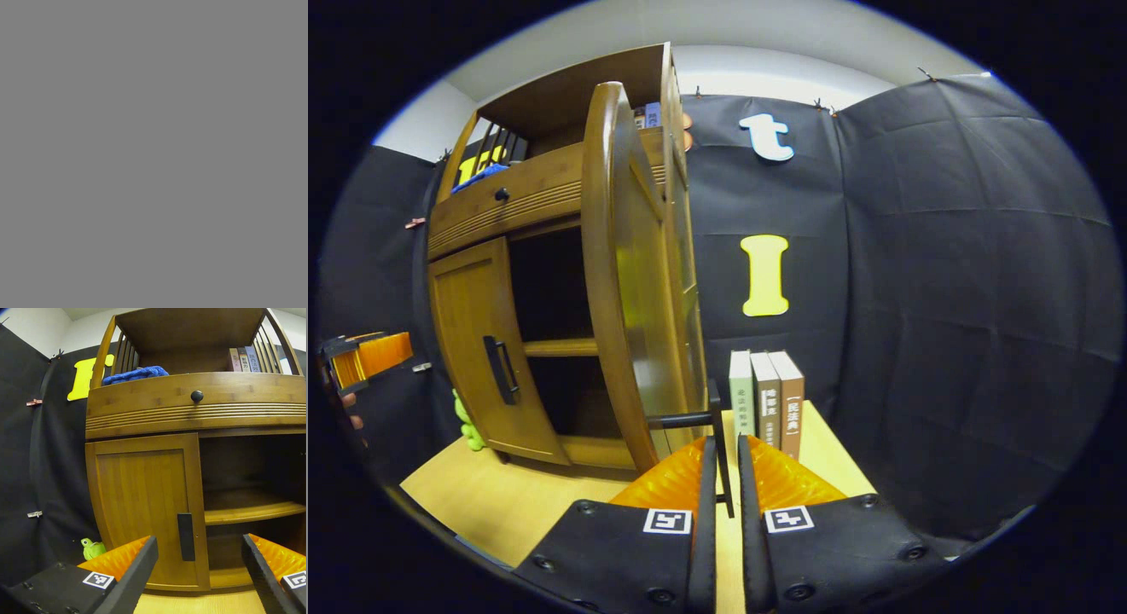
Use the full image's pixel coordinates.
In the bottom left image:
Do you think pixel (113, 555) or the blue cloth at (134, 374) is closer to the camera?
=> Pixel (113, 555)
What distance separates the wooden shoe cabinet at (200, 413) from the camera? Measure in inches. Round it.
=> Roughly 14 in
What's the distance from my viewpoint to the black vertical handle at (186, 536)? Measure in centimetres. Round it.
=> Roughly 35 cm
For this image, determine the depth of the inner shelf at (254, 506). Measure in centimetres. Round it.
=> Roughly 41 cm
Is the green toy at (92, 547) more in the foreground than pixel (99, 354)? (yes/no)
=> No
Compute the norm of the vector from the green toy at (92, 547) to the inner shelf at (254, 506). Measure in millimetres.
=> Roughly 587 mm
